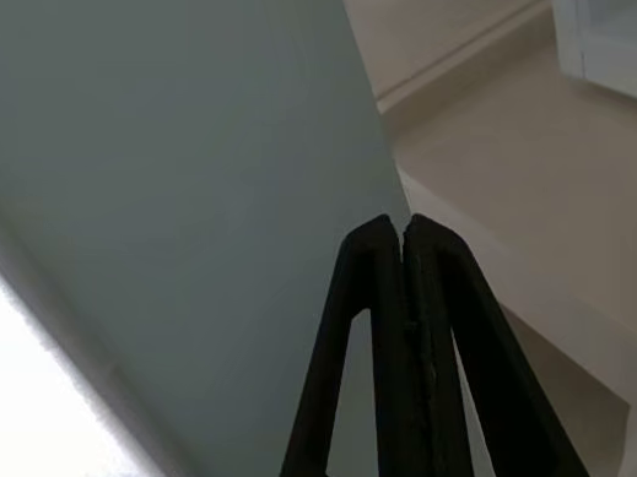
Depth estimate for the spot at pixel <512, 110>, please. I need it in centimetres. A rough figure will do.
62 centimetres.
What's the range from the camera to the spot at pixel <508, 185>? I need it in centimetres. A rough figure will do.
56 centimetres.
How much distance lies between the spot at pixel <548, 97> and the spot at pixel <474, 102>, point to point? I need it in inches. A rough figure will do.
2 inches.
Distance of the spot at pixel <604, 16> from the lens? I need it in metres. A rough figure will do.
0.56 metres.
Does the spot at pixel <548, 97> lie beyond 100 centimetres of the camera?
No.
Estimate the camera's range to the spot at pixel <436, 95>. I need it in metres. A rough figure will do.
0.64 metres.
